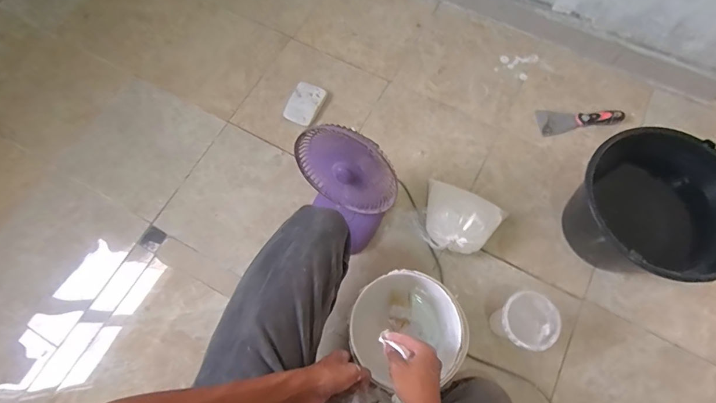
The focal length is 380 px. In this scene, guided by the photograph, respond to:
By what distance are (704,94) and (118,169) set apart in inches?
54.71

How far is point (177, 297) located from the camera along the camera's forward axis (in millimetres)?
784

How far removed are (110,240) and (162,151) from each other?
227mm

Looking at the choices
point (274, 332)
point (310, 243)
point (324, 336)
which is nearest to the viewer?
point (274, 332)

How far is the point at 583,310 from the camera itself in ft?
2.534

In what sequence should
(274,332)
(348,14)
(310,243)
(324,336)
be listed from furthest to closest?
1. (348,14)
2. (324,336)
3. (310,243)
4. (274,332)

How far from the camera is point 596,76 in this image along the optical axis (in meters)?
0.963

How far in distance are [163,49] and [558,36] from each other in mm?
1012

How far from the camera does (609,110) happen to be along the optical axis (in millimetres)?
896

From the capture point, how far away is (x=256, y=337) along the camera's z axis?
1.680 ft

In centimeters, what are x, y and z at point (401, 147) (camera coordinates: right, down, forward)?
(10.3, -12.8, 89.7)

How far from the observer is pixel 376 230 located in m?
0.836

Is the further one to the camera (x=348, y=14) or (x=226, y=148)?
(x=348, y=14)

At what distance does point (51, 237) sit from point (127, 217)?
0.178 meters

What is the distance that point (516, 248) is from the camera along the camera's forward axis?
81.9 cm

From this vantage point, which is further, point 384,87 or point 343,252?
point 384,87

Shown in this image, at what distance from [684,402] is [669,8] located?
0.785 m

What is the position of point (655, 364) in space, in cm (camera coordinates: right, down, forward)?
(56.9, 31.1, 73.8)

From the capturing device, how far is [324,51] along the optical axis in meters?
0.966

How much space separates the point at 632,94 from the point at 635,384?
26.09 inches

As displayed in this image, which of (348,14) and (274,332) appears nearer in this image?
(274,332)

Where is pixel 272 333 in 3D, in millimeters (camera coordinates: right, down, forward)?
(-116, 180, 521)

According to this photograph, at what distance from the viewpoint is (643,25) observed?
33.79 inches
